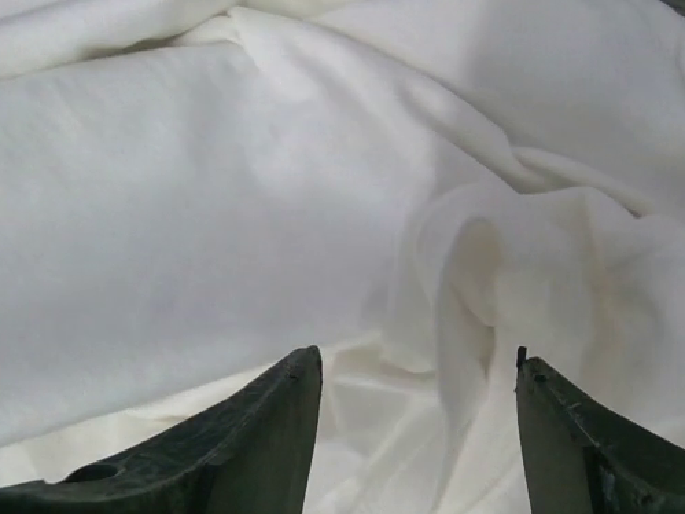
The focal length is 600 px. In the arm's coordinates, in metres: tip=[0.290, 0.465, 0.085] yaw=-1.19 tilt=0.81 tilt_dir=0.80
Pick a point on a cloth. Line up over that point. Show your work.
Cloth: at (199, 166)
Going straight down, the gripper lands at: (453, 343)
Gap right in the picture ≈ -0.087 m
Gap up in the picture ≈ 0.053 m
Picture right, in the arm's axes = (cos(yaw), sin(yaw)) = (cos(-1.19), sin(-1.19)) = (0.372, -0.928)
Picture up, in the arm's axes = (-sin(yaw), cos(yaw)) = (0.928, 0.372)
Move = gap right × picture right + gap up × picture up = -0.087 × (0.372, -0.928) + 0.053 × (0.928, 0.372) = (0.017, 0.100) m
Goal = tip + move = (0.290, 0.465) + (0.017, 0.100) = (0.307, 0.565) m
Length of the move = √(0.017² + 0.100²) = 0.101 m
Lined up before moving (within 0.02 m)? 0.101 ≥ 0.02, so no
